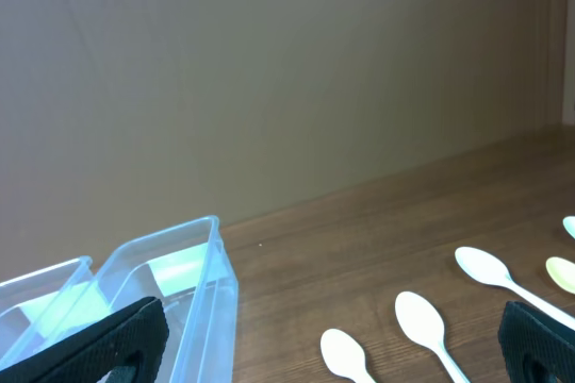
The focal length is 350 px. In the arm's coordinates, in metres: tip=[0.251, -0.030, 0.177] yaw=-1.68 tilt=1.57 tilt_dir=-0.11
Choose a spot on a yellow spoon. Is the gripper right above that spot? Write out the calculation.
Yellow spoon: pixel (573, 278)
Going straight down, the gripper lands: below the image
Offset right in the image ≈ 0.182 m
Offset up in the image ≈ 0.183 m
Image right, in the arm's axes = (cos(yaw), sin(yaw)) = (cos(-1.68), sin(-1.68)) = (-0.109, -0.994)
Image up, in the arm's axes = (-sin(yaw), cos(yaw)) = (0.994, -0.109)
Move = offset right × image right + offset up × image up = 0.182 × (-0.109, -0.994) + 0.183 × (0.994, -0.109) = (0.162, -0.201) m
Target = tip + move = (0.251, -0.030) + (0.162, -0.201) = (0.413, -0.231) m
Length of the move = √(0.162² + (-0.201)²) = 0.258 m
Lined up (within 0.02 m)? 0.258 ≥ 0.02, so no
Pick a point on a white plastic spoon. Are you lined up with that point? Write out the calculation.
White plastic spoon: pixel (341, 349)
Going straight down, the gripper lands: below the image
Offset right in the image ≈ -0.040 m
Offset up in the image ≈ 0.153 m
Image right, in the arm's axes = (cos(yaw), sin(yaw)) = (cos(-1.68), sin(-1.68)) = (-0.109, -0.994)
Image up, in the arm's axes = (-sin(yaw), cos(yaw)) = (0.994, -0.109)
Move = offset right × image right + offset up × image up = -0.040 × (-0.109, -0.994) + 0.153 × (0.994, -0.109) = (0.156, 0.023) m
Target = tip + move = (0.251, -0.030) + (0.156, 0.023) = (0.407, -0.007) m
Length of the move = √(0.156² + 0.023²) = 0.158 m
Lined up (within 0.02 m)? 0.158 ≥ 0.02, so no
